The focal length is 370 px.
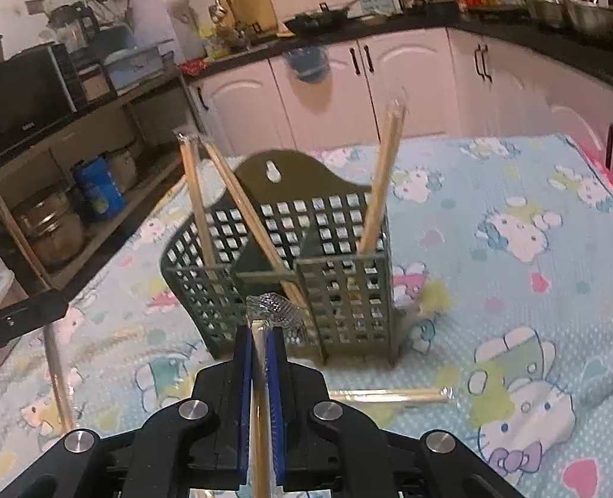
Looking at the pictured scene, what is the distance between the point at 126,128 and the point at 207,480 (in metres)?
1.963

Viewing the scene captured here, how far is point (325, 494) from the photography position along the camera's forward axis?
0.676 feet

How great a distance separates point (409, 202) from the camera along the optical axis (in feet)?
1.554

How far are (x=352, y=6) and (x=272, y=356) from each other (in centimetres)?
213.6

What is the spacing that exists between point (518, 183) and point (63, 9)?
1447 millimetres

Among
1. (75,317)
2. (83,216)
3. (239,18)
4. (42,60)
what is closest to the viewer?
(75,317)

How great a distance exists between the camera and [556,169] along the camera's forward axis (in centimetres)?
45.4

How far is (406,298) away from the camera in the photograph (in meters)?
0.339

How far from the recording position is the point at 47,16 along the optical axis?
1089 mm

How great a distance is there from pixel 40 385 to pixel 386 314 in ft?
1.299

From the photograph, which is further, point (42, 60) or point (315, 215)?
point (42, 60)

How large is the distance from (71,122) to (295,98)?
1.003 meters

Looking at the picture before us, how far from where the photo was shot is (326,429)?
0.244 feet

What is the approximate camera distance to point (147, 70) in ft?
4.538

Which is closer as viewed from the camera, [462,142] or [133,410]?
[133,410]

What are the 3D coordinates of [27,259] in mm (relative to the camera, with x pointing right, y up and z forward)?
(-718, -28, 747)

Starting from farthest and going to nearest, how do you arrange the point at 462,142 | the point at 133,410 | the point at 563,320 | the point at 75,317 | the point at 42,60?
1. the point at 42,60
2. the point at 462,142
3. the point at 75,317
4. the point at 133,410
5. the point at 563,320

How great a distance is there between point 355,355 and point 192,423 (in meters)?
0.244

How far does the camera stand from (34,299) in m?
0.162

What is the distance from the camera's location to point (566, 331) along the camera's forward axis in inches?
9.67

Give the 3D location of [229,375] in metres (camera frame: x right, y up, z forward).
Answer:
(-0.020, -0.034, 0.091)

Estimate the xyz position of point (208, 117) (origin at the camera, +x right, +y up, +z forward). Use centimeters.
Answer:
(-47.5, 65.9, 168.9)
